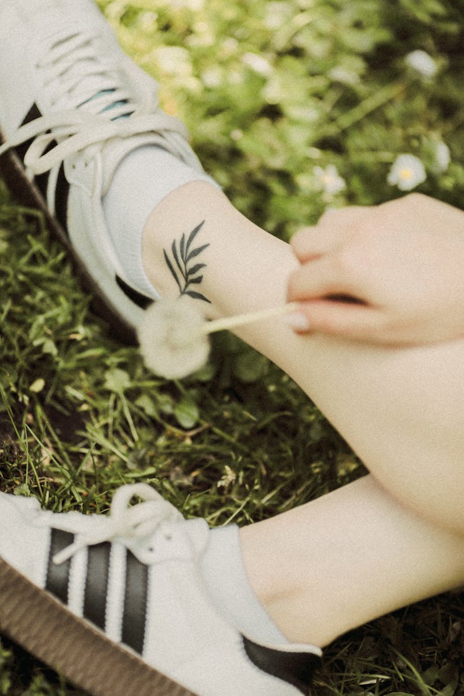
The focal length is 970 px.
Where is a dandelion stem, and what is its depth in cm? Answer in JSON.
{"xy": [247, 318], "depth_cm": 49.2}
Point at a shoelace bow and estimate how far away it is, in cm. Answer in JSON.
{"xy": [122, 519], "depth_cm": 51.3}
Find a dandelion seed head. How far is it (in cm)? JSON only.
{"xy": [173, 338], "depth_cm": 54.6}
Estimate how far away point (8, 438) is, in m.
0.585
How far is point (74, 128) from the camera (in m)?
0.614
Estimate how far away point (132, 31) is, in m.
0.755
